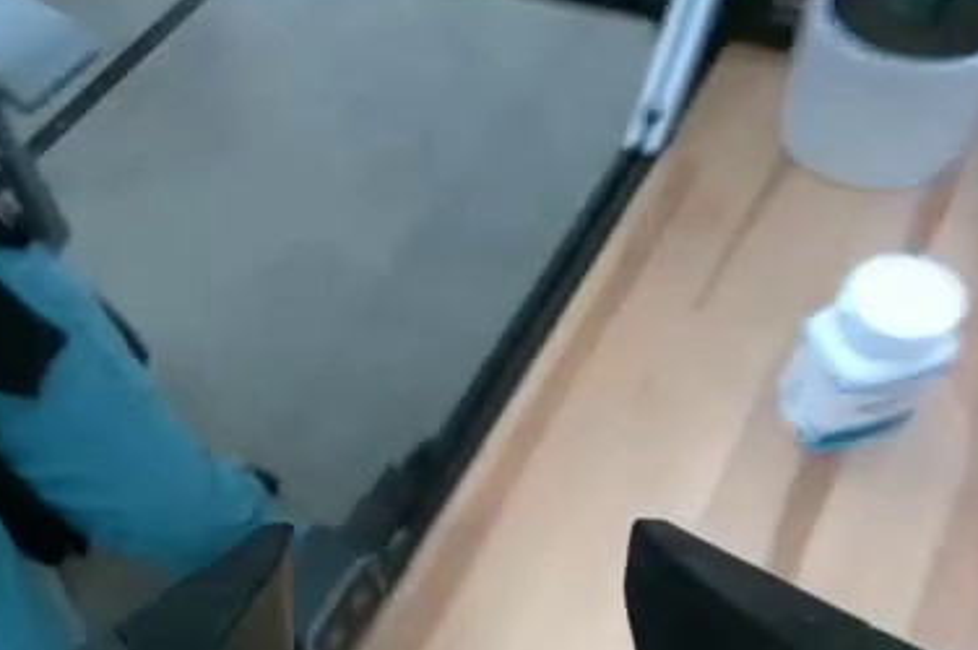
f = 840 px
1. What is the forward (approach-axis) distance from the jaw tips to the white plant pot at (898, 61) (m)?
~0.332 meters
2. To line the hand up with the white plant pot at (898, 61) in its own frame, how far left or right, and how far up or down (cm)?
23.0 centimeters to the right and 7.6 centimeters up
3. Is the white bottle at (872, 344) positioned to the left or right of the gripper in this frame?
Right
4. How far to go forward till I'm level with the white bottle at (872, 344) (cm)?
~20.0 centimeters
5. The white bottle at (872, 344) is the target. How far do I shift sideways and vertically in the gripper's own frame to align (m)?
0.167 meters to the right and 0.026 meters down
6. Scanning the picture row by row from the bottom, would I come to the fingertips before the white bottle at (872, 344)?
Yes
